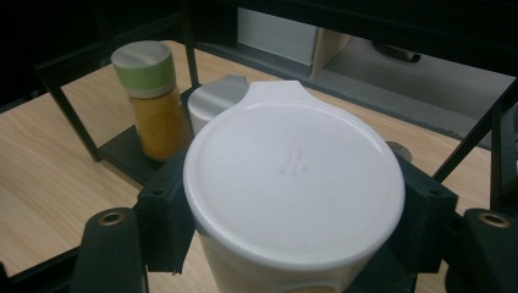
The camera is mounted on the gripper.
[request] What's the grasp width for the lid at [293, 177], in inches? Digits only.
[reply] 2.4
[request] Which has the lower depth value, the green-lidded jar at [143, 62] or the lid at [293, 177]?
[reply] lid
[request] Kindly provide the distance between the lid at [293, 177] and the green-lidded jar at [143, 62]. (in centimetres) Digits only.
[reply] 23.3
